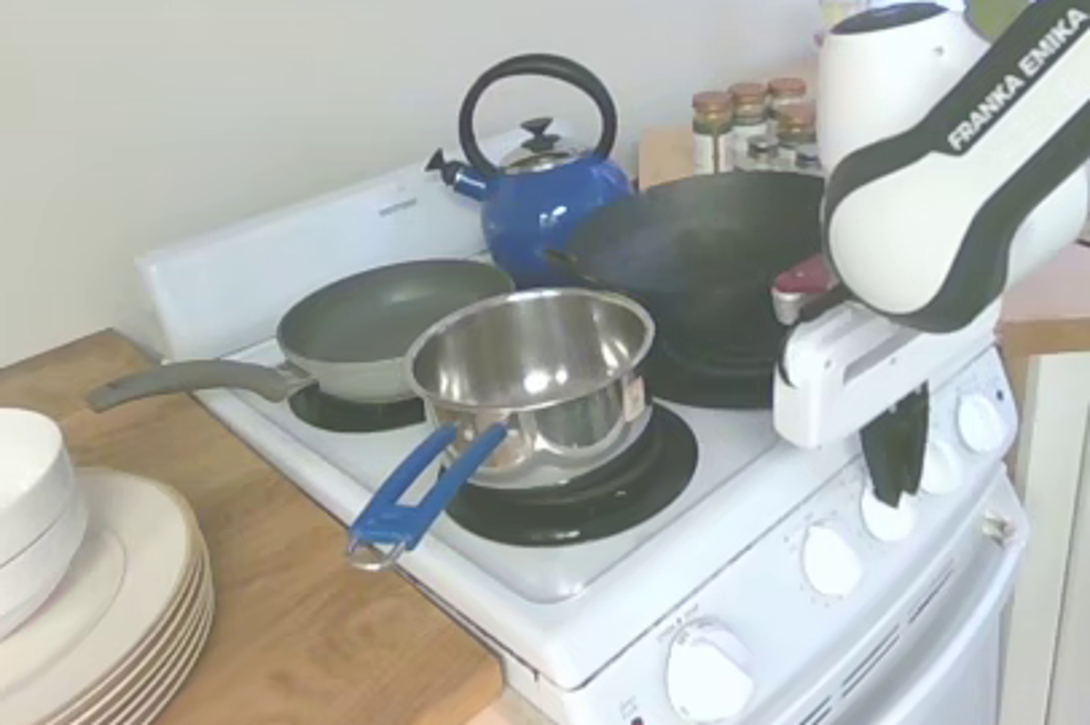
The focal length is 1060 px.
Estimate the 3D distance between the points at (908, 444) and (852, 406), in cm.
9.3
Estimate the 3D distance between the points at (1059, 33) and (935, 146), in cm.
7.5
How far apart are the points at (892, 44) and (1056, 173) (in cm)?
16.0
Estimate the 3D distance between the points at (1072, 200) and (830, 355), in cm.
17.2
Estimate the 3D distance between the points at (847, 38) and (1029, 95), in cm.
17.1
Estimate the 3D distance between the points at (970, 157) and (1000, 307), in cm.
30.9
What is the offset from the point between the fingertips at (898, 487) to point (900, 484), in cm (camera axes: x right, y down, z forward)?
-0.3, -0.7, -1.9
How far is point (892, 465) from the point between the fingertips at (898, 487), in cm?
3.3
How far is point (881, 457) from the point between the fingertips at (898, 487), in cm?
3.5
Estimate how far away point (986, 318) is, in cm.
72.9
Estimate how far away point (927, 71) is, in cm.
57.7
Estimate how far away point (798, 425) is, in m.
0.65
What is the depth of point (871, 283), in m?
0.51
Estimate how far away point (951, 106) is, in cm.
46.3
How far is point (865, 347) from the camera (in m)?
0.65
